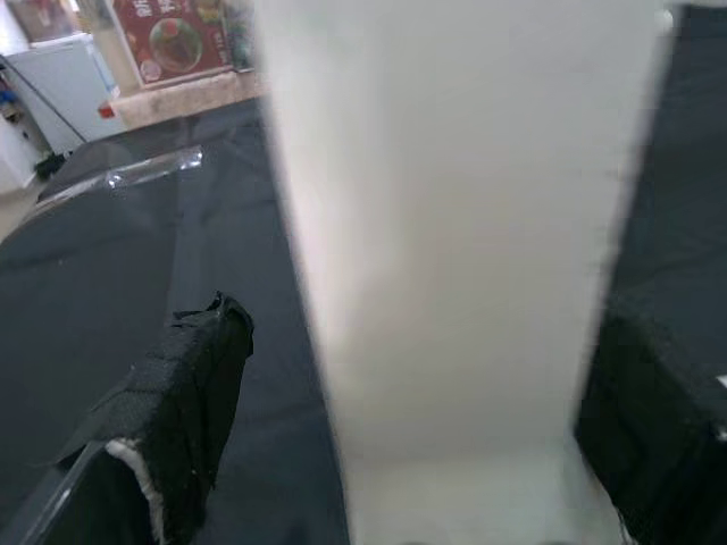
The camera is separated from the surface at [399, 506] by 0.09 metres.
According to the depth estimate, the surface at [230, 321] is 0.09 metres from the camera.
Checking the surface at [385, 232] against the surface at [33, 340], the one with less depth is the surface at [385, 232].
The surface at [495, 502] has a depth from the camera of 0.08 metres.
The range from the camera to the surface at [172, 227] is 0.32 metres.
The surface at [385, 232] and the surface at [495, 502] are 0.06 metres apart.
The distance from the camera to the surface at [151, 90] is 0.80 metres.
